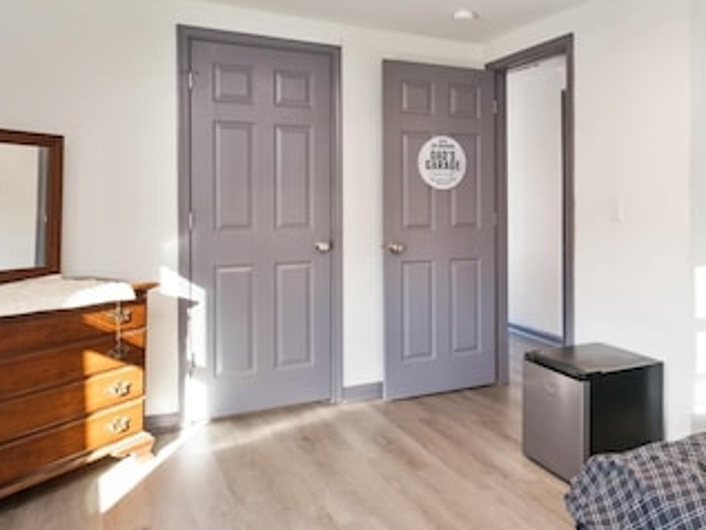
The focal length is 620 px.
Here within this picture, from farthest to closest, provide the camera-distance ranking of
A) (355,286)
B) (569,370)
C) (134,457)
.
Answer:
(355,286) > (134,457) > (569,370)

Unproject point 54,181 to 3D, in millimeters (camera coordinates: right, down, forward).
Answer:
(-1369, -413, 3257)

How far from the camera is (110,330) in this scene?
2.99m

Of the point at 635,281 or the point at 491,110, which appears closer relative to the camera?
the point at 635,281

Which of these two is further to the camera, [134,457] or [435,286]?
[435,286]

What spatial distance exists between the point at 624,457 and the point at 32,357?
226 cm

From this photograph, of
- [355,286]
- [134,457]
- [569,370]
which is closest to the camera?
[569,370]

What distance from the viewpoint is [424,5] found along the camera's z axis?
3302 mm

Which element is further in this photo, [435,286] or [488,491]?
[435,286]

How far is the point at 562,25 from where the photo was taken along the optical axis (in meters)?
3.28

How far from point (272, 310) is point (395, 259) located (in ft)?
2.55

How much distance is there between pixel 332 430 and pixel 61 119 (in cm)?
208

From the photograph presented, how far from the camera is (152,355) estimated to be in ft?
11.7

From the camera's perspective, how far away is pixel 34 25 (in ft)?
10.7

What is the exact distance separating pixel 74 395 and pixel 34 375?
197 mm

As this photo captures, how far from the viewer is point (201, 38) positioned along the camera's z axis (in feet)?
11.6

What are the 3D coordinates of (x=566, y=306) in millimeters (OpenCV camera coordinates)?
(1243, 238, 3434)

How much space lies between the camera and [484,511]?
2.48 metres

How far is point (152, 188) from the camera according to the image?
3511 millimetres

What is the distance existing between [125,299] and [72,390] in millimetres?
413

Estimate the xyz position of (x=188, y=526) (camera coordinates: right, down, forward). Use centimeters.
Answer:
(-58, 96, 255)

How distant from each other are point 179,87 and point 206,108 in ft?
0.54

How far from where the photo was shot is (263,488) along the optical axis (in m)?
2.82
